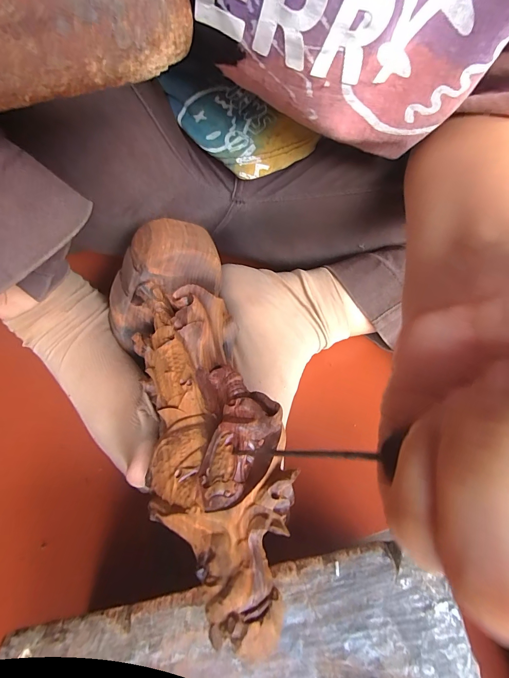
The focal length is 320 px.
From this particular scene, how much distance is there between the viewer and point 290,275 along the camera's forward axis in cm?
29.4

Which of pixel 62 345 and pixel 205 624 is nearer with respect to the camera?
pixel 205 624

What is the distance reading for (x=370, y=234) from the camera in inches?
11.69

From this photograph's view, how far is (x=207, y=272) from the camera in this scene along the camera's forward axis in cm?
24.2

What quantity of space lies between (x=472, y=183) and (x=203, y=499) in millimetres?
187

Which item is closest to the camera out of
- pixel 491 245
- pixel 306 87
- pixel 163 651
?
pixel 491 245

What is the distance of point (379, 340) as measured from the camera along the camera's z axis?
30.8cm

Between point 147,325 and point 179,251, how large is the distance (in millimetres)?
66

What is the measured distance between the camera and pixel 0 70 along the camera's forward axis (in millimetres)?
89

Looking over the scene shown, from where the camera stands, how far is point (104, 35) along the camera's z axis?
0.093m

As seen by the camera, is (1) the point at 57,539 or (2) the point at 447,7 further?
(1) the point at 57,539

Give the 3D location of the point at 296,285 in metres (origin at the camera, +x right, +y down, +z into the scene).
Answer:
(0.037, -0.048, 0.286)

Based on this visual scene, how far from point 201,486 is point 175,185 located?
0.779 feet

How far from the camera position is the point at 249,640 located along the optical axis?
117mm

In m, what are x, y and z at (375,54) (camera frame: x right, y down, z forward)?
(0.057, -0.135, 0.152)

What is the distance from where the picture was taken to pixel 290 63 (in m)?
0.153

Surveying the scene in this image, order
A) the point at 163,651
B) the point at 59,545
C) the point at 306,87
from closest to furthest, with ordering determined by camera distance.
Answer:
1. the point at 163,651
2. the point at 306,87
3. the point at 59,545

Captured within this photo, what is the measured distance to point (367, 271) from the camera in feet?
0.930

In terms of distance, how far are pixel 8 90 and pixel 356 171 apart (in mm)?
261

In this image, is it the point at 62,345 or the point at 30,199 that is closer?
the point at 30,199

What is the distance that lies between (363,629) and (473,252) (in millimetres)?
164

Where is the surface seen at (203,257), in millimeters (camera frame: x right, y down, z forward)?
(-38, -60, 236)

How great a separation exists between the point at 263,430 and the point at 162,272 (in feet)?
0.454
